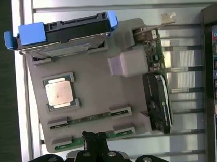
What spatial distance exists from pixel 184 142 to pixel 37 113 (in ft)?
0.917

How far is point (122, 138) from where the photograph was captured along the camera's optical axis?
38.8 centimetres

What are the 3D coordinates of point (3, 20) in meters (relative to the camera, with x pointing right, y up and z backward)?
(-0.617, 0.355, -1.133)

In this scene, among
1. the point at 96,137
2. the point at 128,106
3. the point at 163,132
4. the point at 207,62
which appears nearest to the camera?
the point at 96,137

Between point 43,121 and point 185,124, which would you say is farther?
point 185,124

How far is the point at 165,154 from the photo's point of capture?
40.2 cm

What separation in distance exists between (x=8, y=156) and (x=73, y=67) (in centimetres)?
108.3

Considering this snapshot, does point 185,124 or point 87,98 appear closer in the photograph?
point 87,98

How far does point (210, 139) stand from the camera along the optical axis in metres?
0.395

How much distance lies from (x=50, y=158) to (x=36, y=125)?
0.933ft

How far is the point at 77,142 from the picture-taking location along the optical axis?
1.148 ft

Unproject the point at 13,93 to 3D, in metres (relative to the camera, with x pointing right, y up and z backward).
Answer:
(-0.560, -0.074, -1.158)

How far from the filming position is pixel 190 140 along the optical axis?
40.8cm

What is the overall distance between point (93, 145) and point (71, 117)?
24.3 centimetres

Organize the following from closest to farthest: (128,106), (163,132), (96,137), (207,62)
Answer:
1. (96,137)
2. (163,132)
3. (128,106)
4. (207,62)

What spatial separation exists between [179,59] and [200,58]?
1.60 inches

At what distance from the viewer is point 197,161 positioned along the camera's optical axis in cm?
41.2

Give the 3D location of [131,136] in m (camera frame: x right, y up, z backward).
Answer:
(0.042, -0.105, -0.392)

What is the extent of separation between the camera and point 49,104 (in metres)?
0.343

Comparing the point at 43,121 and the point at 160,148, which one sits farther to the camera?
the point at 160,148

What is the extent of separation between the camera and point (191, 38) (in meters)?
0.399

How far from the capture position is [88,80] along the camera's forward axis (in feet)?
1.189

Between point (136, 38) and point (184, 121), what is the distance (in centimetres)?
18.8
